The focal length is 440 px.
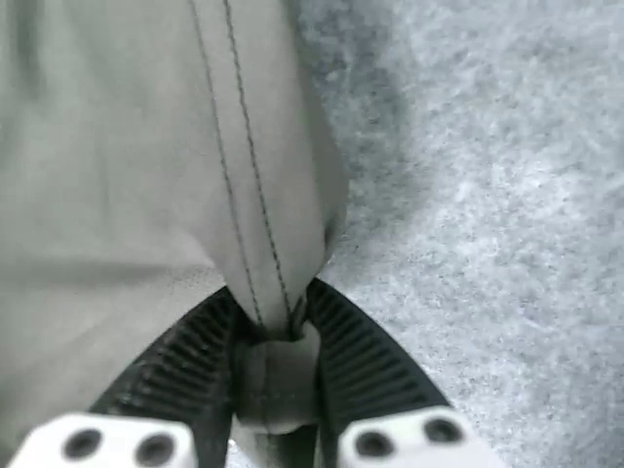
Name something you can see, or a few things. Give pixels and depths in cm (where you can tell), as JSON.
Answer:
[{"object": "dark shirt", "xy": [117, 167]}, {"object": "table", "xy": [487, 167], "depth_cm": 13.3}]

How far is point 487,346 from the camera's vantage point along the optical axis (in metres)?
0.168

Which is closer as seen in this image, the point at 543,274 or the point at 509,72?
the point at 509,72

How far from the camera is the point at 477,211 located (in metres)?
0.141

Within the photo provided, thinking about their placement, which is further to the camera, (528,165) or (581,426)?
(581,426)

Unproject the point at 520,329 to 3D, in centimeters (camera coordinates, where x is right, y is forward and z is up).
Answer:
(7.8, 16.3, -3.7)

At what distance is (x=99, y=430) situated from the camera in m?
0.074

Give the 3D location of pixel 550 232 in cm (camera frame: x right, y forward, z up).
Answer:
(7.8, 14.3, -0.2)

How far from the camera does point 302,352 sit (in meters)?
0.102

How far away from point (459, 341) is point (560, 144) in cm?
7.9

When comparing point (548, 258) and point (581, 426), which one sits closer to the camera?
point (548, 258)

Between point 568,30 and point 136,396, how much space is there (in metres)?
0.133

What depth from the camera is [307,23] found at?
11.7cm

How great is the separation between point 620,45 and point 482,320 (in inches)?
3.77

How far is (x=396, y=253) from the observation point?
0.150 m

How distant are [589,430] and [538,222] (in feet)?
0.354

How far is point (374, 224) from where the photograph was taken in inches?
5.70

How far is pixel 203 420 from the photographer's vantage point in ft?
0.264
